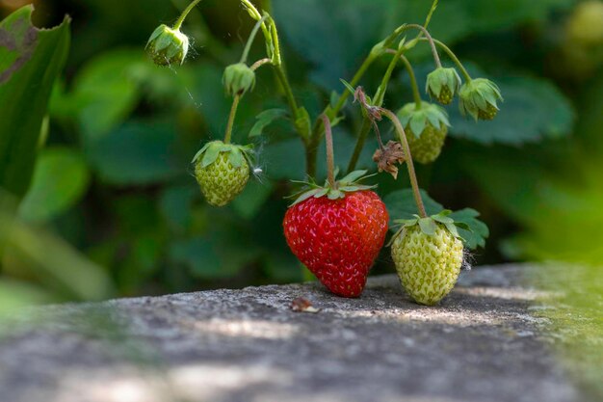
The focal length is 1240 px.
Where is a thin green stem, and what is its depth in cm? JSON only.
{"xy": [376, 103], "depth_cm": 37.2}
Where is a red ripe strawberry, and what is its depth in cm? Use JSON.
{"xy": [338, 234], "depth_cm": 36.1}
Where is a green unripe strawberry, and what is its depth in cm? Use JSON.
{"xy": [428, 259], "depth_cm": 35.6}
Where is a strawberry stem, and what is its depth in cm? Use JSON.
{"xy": [407, 160], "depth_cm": 36.3}
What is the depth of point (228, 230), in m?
0.513
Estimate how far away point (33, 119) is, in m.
0.432
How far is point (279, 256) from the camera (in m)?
0.493
